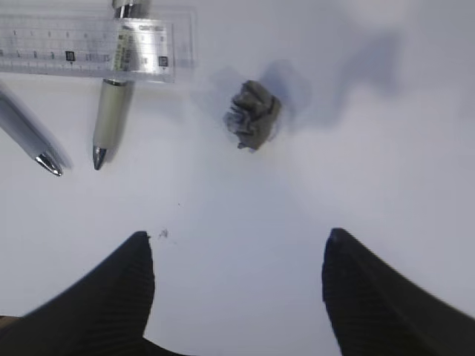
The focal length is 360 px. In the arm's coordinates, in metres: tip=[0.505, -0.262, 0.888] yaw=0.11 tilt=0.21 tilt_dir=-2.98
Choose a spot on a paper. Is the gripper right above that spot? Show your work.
Paper: at (254, 113)
Going straight down, the gripper lands at: (265, 144)
Error right in the image ≈ -0.003 m
Error up in the image ≈ 0.024 m
Image right, in the arm's axes = (cos(yaw), sin(yaw)) = (cos(0.11), sin(0.11)) = (0.994, 0.110)
Image up, in the arm's axes = (-sin(yaw), cos(yaw)) = (-0.110, 0.994)
Move = error right * image right + error up * image up = -0.003 * (0.994, 0.110) + 0.024 * (-0.110, 0.994) = (-0.006, 0.024) m
Target = tip + move = (0.505, -0.262) + (-0.006, 0.024) = (0.499, -0.238) m
Distance to move = sqrt((-0.006)^2 + 0.024^2) = 0.025 m
Lined up (within 0.02 m)? 0.025 >= 0.02, so no
